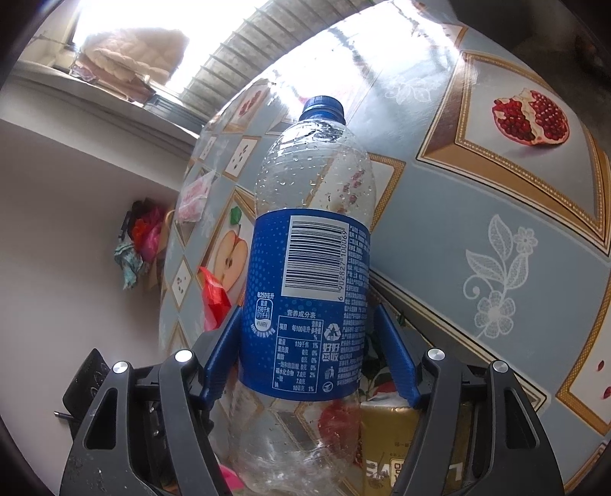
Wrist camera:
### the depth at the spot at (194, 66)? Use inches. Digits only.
56.5

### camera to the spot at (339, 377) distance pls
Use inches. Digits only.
3.4

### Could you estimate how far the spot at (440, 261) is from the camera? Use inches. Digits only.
4.3

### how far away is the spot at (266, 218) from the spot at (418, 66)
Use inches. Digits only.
7.5

